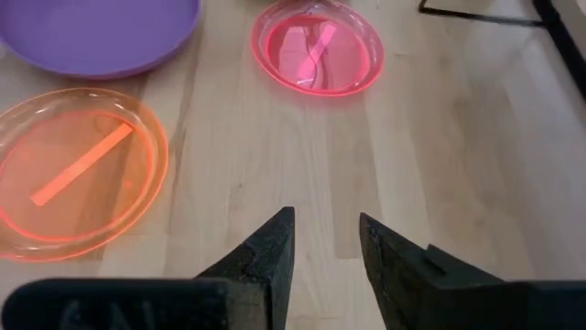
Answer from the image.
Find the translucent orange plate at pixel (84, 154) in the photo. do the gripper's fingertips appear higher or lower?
Lower

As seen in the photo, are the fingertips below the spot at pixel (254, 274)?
No

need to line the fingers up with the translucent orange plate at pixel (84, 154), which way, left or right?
Left

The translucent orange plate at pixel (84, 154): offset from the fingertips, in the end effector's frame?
Left 19.8 cm / down 2.6 cm / forward 15.1 cm

